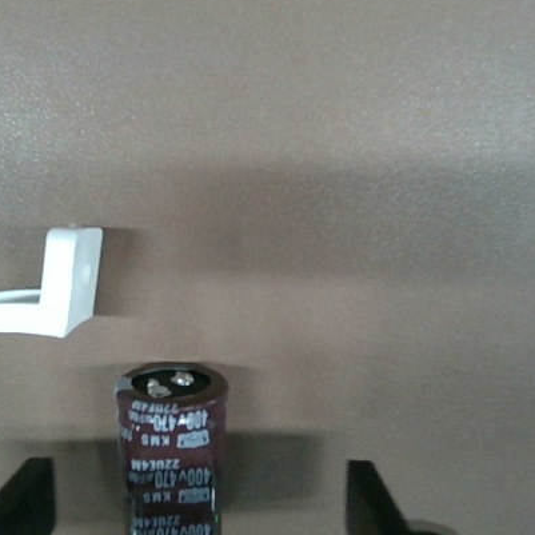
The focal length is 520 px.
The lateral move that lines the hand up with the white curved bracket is 3 cm to the left.
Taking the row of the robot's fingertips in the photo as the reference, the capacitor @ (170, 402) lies above it.
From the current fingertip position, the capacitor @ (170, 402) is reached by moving 0 cm to the left, 4 cm up and 3 cm back.
